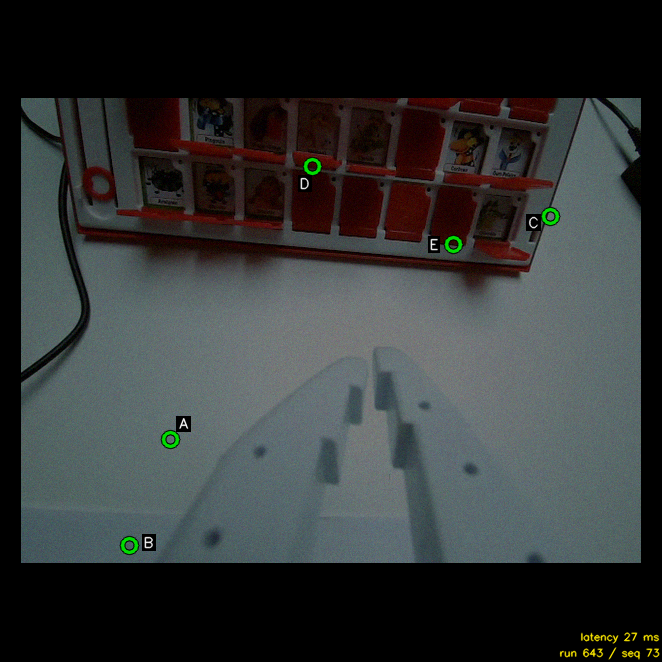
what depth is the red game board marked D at approx. 0.205 m
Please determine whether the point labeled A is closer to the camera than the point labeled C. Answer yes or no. yes
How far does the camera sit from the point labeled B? approx. 0.157 m
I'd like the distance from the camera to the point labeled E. approx. 0.236 m
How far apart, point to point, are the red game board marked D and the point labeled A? approx. 0.177 m
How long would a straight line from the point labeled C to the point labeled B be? approx. 0.359 m
